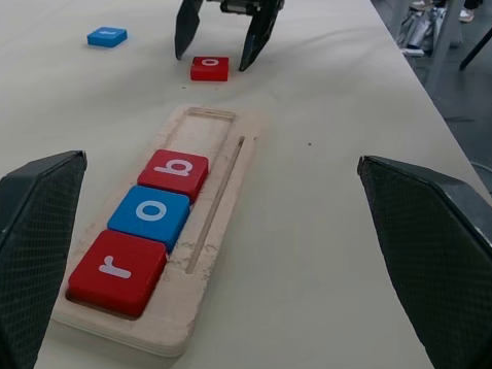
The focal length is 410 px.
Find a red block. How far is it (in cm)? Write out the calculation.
Location: (115, 278)
Edges: (80, 261), (156, 283)
Size in pixels = √((156 − 80)² + (283 − 261)²) = 79 px
Real size ≈ 3.0 cm
Distance from the camera = focal length × real size ÷ size in pixels = 410 × 3.0 ÷ 79 = 15.6 cm
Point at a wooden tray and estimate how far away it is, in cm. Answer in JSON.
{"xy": [220, 135], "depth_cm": 24.3}
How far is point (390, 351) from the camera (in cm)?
11.1
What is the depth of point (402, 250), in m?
0.082
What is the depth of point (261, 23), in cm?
32.7
